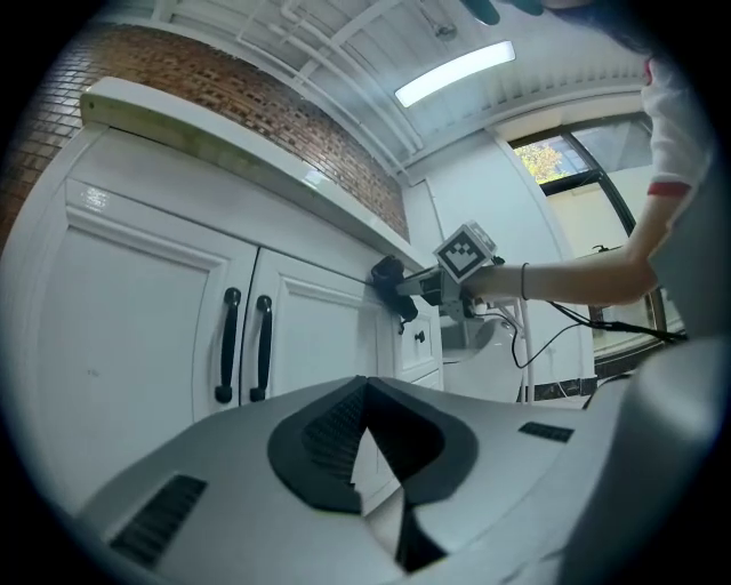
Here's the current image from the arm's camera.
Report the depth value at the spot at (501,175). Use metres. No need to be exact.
1.38 m.
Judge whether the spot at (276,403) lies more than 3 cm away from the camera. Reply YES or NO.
YES.
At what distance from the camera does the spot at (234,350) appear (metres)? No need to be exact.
0.17 m.
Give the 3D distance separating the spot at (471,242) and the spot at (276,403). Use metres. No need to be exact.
0.27 m.
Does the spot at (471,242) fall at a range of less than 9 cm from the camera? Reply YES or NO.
NO.
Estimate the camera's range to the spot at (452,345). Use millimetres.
1421 mm.
